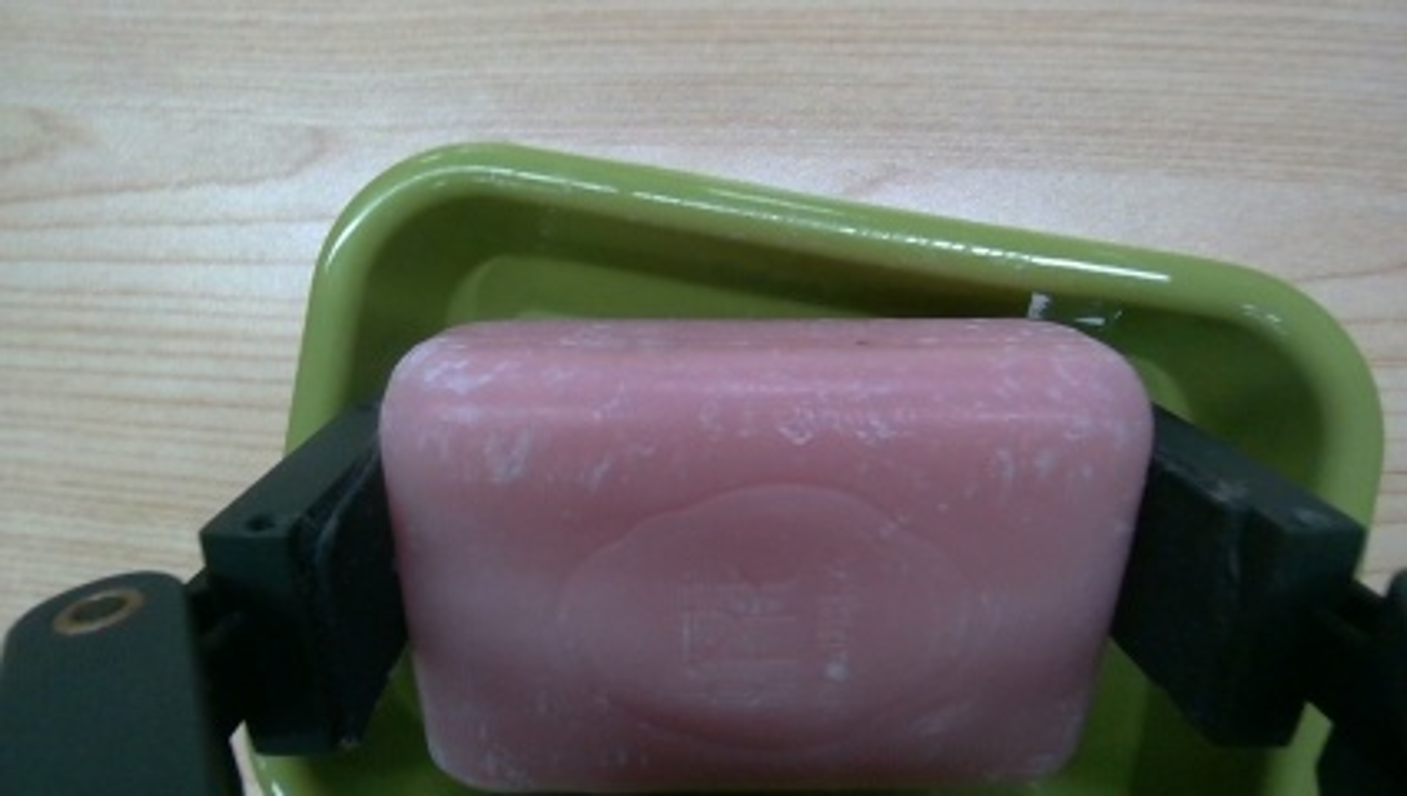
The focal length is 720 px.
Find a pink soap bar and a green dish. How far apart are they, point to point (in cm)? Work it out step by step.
Pink soap bar: at (764, 529), depth: about 6.6 cm
Green dish: at (486, 233), depth: about 9.7 cm
Gap across the image: about 4.9 cm
Depth gap = 9.7 - 6.6 = 3.1 cm
Distance = sqrt(gap across the image^2 + depth gap^2) = sqrt(4.9^2 + 3.1^2) = 5.8 cm
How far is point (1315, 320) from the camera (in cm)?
8.2
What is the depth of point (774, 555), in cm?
6.7
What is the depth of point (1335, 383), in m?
0.082
